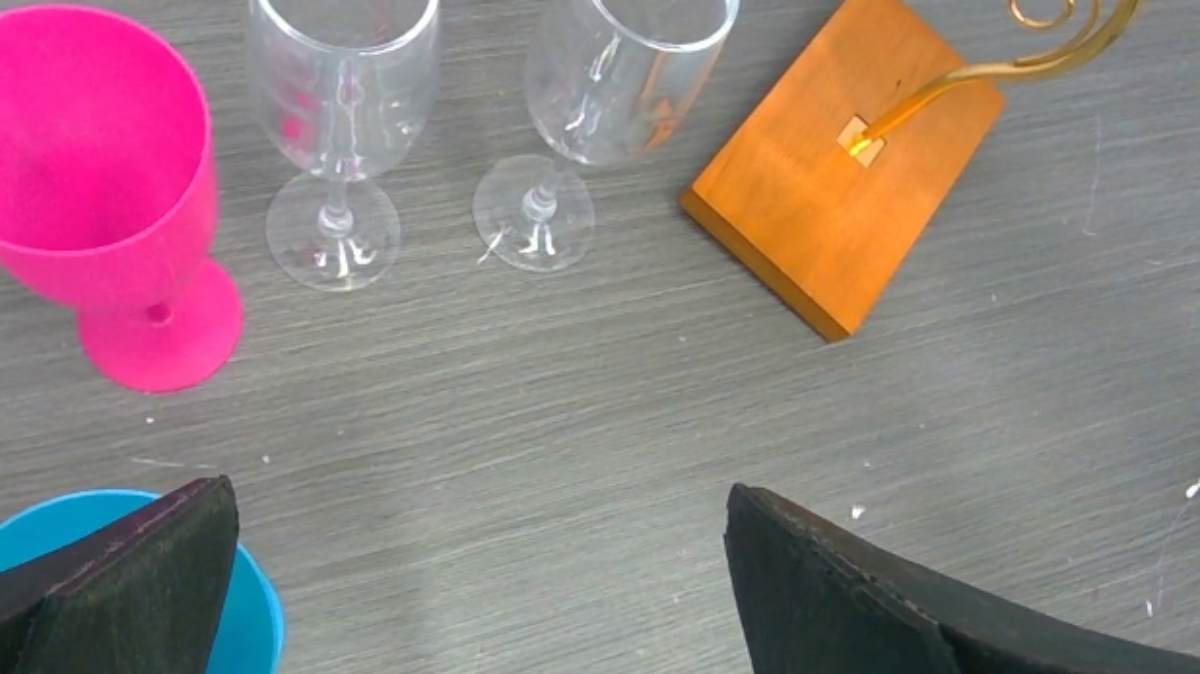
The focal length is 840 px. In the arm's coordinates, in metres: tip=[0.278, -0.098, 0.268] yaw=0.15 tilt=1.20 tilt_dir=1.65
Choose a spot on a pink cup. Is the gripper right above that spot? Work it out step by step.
Pink cup: pixel (55, 121)
Where the gripper would land: (378, 607)
Gap right in the picture ≈ -0.126 m
Gap up in the picture ≈ 0.151 m
Picture right, in the arm's axes = (cos(yaw), sin(yaw)) = (cos(0.15), sin(0.15)) = (0.989, 0.149)
Picture up, in the arm's axes = (-sin(yaw), cos(yaw)) = (-0.149, 0.989)
Move = gap right × picture right + gap up × picture up = -0.126 × (0.989, 0.149) + 0.151 × (-0.149, 0.989) = (-0.147, 0.131) m
Goal = tip + move = (0.278, -0.098) + (-0.147, 0.131) = (0.131, 0.033) m
Distance to move = √((-0.147)² + 0.131²) = 0.197 m
Lined up (within 0.02 m)? 0.197 ≥ 0.02, so no
